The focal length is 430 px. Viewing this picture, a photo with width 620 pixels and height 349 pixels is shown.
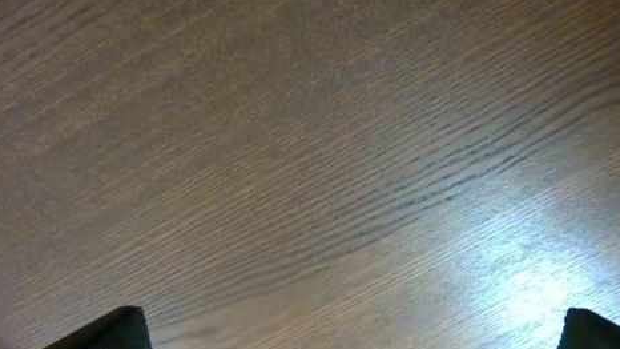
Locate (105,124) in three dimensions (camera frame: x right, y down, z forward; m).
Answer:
(-0.101, -0.025, 0.224)

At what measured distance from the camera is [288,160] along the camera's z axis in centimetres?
23.0

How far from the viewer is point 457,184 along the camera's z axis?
0.769 ft

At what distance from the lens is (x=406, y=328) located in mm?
263

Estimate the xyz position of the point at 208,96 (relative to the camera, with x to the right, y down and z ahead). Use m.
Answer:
(-0.050, -0.039, 0.220)

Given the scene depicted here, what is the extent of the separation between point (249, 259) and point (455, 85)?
147mm

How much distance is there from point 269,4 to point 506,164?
5.92 inches

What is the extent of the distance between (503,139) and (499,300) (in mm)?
103

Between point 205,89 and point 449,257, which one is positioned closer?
point 205,89

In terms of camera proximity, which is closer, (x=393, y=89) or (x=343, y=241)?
(x=393, y=89)

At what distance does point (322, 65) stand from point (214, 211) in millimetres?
96

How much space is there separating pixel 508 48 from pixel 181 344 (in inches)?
9.78

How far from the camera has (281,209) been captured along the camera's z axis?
23.9 centimetres

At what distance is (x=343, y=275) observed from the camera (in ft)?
0.824

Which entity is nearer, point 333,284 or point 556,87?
point 556,87

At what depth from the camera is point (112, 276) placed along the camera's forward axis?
0.822 ft

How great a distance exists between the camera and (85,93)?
220 mm

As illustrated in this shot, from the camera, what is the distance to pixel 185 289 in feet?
0.832

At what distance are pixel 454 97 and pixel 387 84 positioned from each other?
3.6 cm

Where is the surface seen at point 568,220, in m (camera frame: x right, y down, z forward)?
(0.153, 0.027, 0.241)

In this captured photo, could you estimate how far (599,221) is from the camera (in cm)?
24.2
